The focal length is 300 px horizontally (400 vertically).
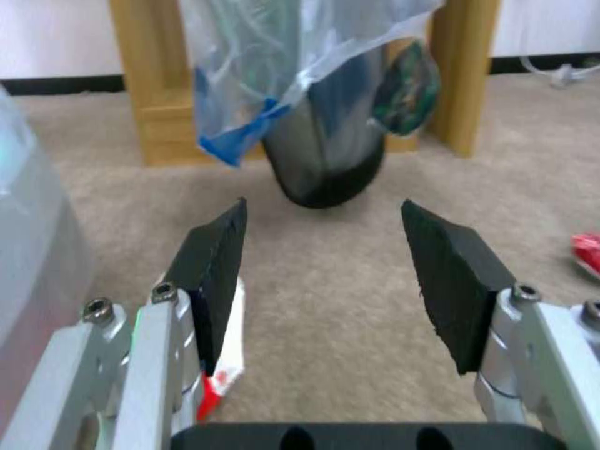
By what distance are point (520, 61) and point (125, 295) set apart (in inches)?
60.68

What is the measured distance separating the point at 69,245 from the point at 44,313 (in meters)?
0.066

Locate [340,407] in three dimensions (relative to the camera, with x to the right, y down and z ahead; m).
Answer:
(0.034, 0.122, 0.269)

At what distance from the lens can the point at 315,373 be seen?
294 mm

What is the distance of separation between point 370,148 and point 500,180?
0.980ft

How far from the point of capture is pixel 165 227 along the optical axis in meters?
0.488

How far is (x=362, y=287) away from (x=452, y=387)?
128 millimetres

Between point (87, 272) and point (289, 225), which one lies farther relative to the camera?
point (289, 225)

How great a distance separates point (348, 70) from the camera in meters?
0.354

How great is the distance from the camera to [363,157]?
1.400 ft

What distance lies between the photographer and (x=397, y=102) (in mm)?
360

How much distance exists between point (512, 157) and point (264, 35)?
577 millimetres

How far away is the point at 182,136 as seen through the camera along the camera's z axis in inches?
25.33

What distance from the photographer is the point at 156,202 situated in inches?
21.45

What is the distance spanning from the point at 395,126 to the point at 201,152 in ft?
1.430

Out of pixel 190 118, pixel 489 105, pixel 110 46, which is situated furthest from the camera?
pixel 110 46

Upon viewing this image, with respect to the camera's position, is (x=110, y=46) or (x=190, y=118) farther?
(x=110, y=46)

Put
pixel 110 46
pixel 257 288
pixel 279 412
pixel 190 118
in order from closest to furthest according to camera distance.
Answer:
1. pixel 279 412
2. pixel 257 288
3. pixel 190 118
4. pixel 110 46

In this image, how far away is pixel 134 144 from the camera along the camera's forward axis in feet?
2.475

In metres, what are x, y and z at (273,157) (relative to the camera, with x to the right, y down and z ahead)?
(-0.040, -0.073, 0.439)

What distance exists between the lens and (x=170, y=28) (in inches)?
28.79

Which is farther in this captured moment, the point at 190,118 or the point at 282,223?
the point at 190,118

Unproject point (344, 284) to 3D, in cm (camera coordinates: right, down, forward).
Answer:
(5.4, 5.6, 38.1)
